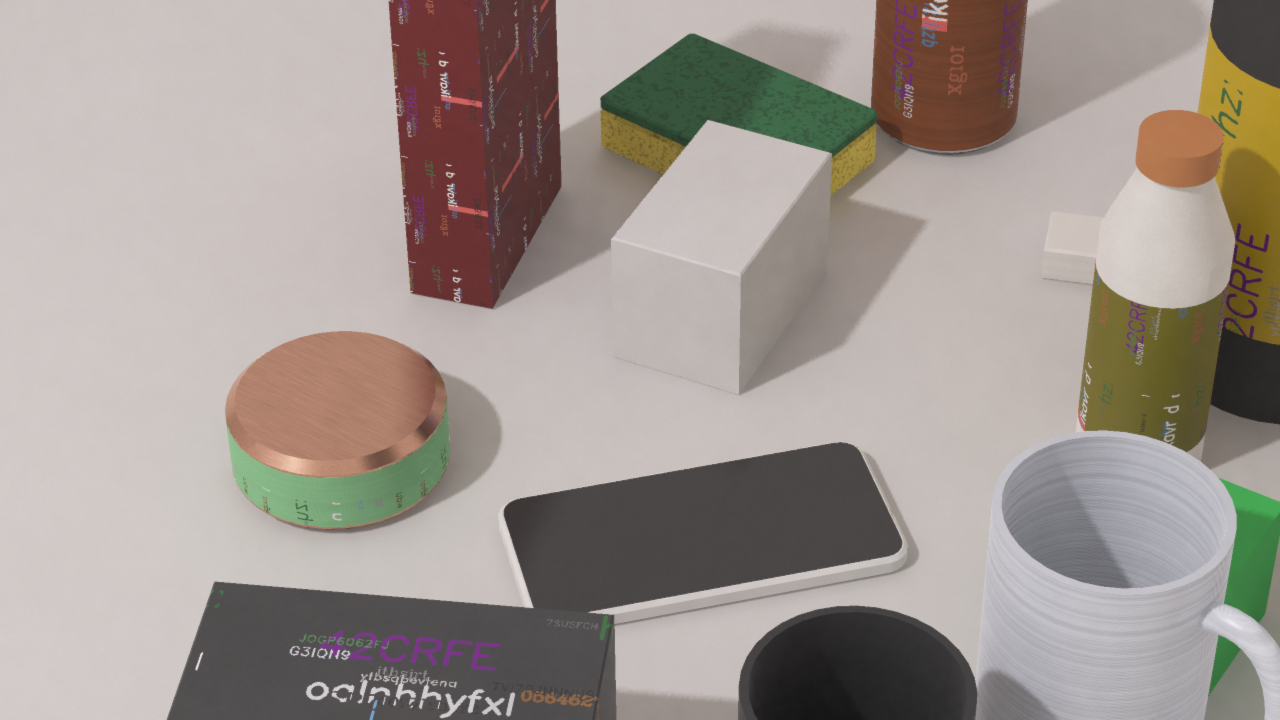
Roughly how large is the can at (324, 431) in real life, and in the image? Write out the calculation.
Actual span ≈ 8.3 cm
Edge pixels: (229, 443), (447, 416)
Apparent span = √((447 − 229)² + (443 − 416)²) = 220 px
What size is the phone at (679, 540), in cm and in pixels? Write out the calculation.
Actual span ≈ 14.6 cm
Edge pixels: (512, 570), (888, 503)
Apparent span = √((888 − 512)² + (570 − 503)²) = 382 px
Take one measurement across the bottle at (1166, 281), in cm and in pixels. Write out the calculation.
Actual span ≈ 4.9 cm
Edge pixels: (1094, 270), (1227, 291)
Apparent span = √((1227 − 1094)² + (291 − 270)²) = 135 px
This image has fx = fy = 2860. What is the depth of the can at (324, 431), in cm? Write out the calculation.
Distance from the camera = focal length × actual span / apparent span = 2860 × 8.3 / 220 = 107.9 cm
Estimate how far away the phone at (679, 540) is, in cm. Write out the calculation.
Distance from the camera = focal length × actual span / apparent span = 2860 × 14.6 / 382 = 109.3 cm
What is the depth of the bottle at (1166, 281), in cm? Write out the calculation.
Distance from the camera = focal length × actual span / apparent span = 2860 × 4.9 / 135 = 103.8 cm
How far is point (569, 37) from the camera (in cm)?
135.0
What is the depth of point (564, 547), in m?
1.069
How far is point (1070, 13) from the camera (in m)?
1.363
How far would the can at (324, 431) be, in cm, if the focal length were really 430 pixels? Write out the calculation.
Distance from the camera = focal length × actual span / apparent span = 430 × 8.3 / 220 = 16.2 cm
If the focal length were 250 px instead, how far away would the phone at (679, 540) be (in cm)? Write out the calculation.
Distance from the camera = focal length × actual span / apparent span = 250 × 14.6 / 382 = 9.6 cm
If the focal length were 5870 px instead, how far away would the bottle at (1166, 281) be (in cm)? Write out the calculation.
Distance from the camera = focal length × actual span / apparent span = 5870 × 4.9 / 135 = 213.1 cm
